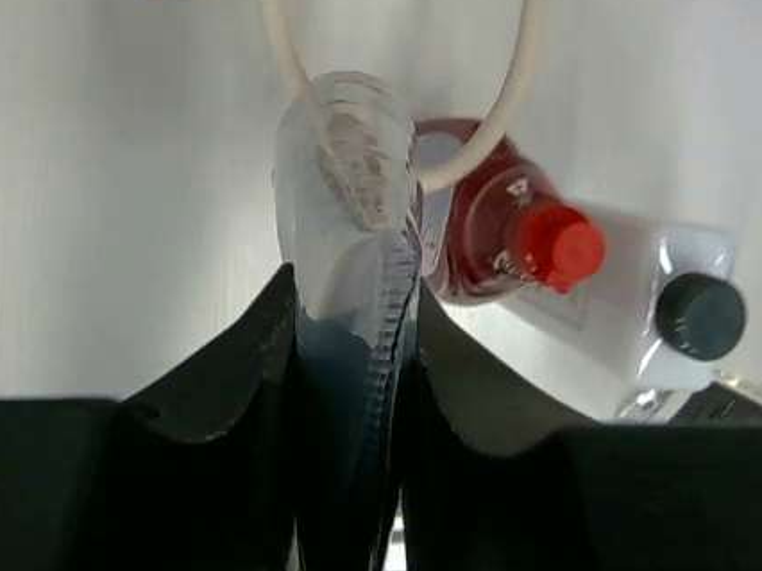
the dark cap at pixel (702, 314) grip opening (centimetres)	3.9
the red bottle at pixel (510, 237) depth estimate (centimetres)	26.6
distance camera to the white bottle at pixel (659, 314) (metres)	0.287
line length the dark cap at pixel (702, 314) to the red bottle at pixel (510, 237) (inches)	3.5
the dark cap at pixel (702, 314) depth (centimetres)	28.1
